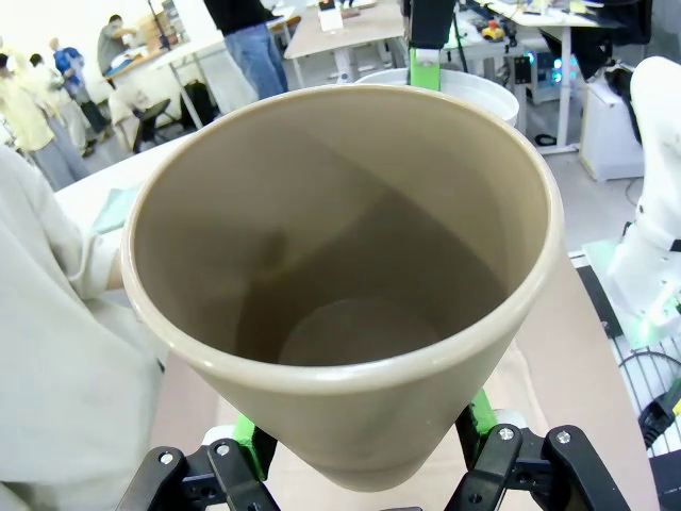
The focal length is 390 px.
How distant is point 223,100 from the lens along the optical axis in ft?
11.077

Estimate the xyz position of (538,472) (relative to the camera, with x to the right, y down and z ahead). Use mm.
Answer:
(54, 57, 85)

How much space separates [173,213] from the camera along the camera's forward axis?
0.308ft

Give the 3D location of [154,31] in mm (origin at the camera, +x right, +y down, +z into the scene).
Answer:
(-1887, -2337, 3150)

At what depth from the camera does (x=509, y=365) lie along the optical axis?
0.405m

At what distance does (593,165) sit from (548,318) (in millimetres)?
1848

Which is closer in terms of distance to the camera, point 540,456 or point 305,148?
point 540,456

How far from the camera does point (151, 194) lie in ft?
0.280

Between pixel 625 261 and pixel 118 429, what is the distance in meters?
0.800

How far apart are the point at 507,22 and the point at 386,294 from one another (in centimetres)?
198.0

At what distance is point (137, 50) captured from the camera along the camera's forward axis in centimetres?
336.4

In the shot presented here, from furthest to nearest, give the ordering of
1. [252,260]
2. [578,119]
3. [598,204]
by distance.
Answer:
1. [578,119]
2. [598,204]
3. [252,260]

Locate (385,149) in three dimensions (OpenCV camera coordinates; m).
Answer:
(0.014, -0.035, 0.117)

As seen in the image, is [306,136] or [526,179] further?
[306,136]

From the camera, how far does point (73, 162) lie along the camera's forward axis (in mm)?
2610

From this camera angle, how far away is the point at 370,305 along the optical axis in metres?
0.162

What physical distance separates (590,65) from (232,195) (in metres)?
2.390

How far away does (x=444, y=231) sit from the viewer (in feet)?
0.407

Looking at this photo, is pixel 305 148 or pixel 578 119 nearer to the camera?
pixel 305 148

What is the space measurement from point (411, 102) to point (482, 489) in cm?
10.4

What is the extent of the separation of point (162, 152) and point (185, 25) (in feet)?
8.866

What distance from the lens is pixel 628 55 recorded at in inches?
67.72

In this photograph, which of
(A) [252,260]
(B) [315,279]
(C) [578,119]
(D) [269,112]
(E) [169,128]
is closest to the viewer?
(D) [269,112]
